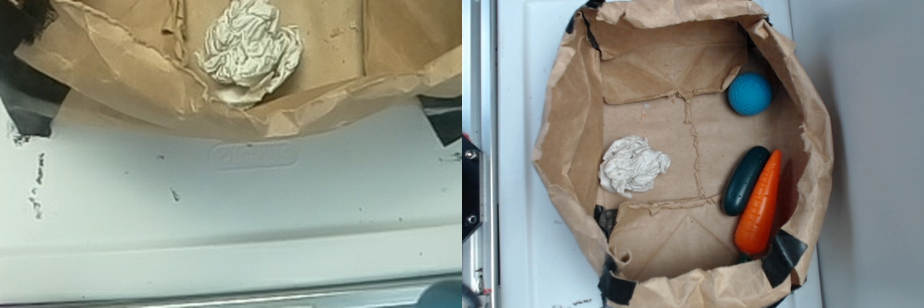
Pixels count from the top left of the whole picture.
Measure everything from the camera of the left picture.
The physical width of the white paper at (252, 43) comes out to 2 inches.
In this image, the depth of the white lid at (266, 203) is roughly 11 inches.
